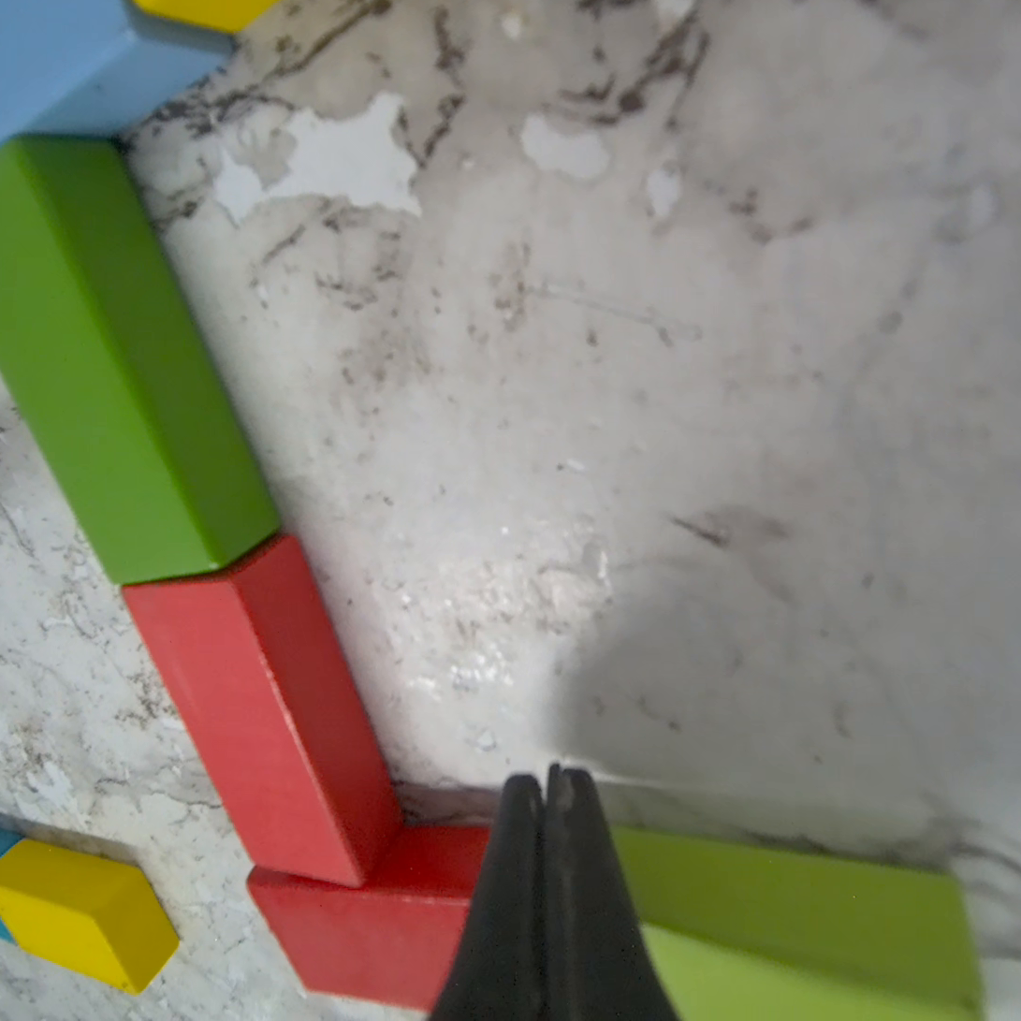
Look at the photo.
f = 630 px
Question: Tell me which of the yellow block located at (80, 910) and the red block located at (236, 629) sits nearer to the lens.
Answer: The red block.

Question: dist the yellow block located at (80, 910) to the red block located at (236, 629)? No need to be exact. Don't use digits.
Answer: Fourteen centimetres.

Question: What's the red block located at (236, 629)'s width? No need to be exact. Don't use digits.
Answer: Three centimetres.

